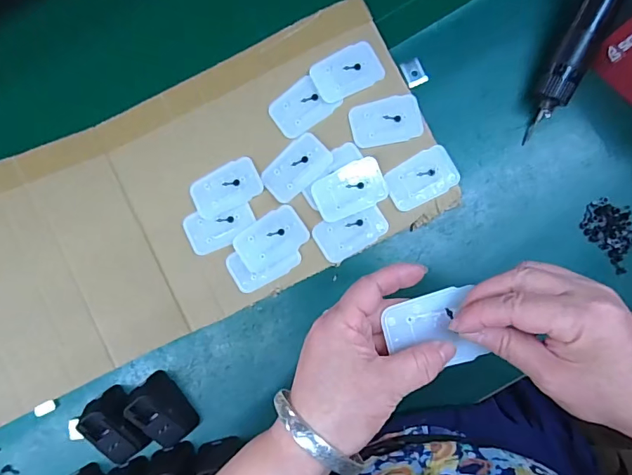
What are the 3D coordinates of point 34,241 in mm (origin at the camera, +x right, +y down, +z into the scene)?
(-274, 4, 436)

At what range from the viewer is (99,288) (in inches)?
17.28

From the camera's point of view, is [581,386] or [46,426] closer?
[581,386]

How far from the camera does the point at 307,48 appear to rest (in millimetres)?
451

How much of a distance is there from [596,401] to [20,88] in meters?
1.067

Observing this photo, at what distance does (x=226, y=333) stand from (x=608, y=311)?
0.338 metres

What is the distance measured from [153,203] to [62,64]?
68.1 centimetres

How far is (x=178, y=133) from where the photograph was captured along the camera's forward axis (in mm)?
457

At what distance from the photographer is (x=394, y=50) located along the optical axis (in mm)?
454

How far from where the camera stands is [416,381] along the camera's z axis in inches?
9.89

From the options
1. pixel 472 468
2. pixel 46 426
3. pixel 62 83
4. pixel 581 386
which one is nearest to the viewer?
pixel 581 386

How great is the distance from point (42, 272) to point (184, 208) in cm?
14.7

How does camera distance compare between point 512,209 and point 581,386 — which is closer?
point 581,386

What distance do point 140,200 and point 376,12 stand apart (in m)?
0.312

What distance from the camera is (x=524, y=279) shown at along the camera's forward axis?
9.88 inches

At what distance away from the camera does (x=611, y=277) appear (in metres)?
0.444

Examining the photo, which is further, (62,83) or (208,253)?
(62,83)

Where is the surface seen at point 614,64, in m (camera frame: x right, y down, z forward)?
(0.284, -0.164, 0.424)

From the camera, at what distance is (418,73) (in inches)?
17.74

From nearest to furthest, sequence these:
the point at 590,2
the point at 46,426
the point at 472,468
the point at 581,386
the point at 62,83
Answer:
the point at 581,386 → the point at 472,468 → the point at 590,2 → the point at 46,426 → the point at 62,83

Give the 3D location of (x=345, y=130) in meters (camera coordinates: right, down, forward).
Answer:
(0.030, -0.107, 0.445)

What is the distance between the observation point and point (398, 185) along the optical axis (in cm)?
44.3

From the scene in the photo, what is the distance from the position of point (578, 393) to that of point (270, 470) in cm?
16.7
